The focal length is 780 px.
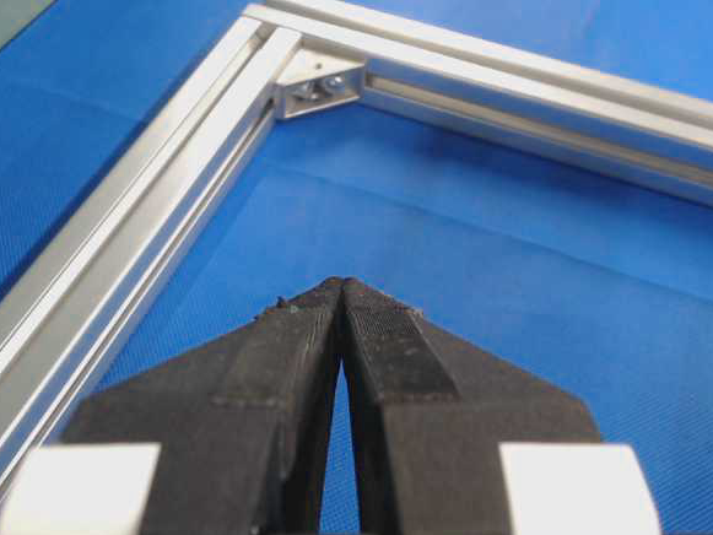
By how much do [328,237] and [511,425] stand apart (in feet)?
0.737

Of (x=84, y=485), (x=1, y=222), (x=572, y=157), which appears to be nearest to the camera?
(x=84, y=485)

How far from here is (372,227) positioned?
0.301 meters

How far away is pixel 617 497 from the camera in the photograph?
6.6 cm

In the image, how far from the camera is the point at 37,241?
0.287 meters

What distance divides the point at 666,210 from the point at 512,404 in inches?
10.46

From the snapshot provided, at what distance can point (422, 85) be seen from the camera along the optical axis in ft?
1.096

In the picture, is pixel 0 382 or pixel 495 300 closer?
pixel 0 382

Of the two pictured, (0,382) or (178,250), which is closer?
(0,382)

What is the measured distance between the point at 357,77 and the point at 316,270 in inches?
3.90

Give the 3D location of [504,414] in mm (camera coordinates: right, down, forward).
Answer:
(14, 14, 76)

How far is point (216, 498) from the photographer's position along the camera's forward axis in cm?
6.4

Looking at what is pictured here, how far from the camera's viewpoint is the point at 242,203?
30.5cm

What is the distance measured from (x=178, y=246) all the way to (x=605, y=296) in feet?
0.511

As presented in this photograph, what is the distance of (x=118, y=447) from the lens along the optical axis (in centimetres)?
6.9

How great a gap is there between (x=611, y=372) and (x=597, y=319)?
0.022m

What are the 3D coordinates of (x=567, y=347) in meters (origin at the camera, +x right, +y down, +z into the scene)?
(0.072, 0.028, 0.271)

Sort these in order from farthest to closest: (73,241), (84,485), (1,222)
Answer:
(1,222) → (73,241) → (84,485)

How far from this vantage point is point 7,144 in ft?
1.047

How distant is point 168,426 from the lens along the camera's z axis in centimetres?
7.3

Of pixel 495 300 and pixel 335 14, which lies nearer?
pixel 495 300

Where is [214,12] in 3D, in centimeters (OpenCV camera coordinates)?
(-7.1, -12.8, 38.9)

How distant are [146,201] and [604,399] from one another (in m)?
0.172
